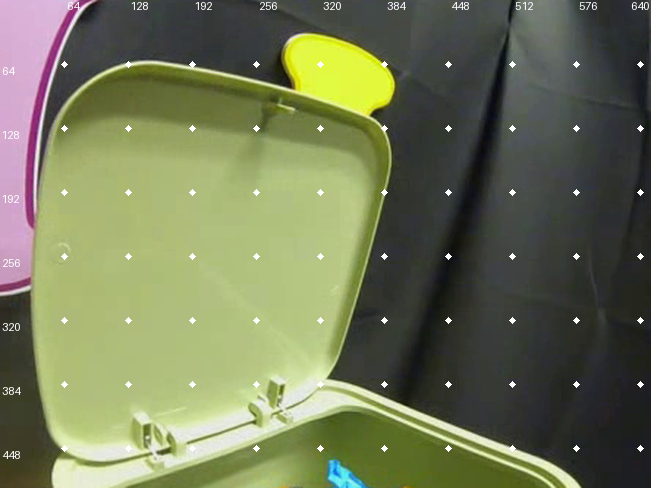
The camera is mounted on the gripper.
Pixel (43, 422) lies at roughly 35.1 centimetres from the camera.
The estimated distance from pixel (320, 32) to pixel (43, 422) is 50.1 centimetres.
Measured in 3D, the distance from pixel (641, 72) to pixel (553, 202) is 26.3 centimetres.
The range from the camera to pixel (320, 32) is 42.6 centimetres.
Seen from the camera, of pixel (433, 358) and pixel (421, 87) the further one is pixel (433, 358).
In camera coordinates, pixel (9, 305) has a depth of 30.3 centimetres.
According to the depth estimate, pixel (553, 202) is 62.2 centimetres from the camera.
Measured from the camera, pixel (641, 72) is 50.7 centimetres away.
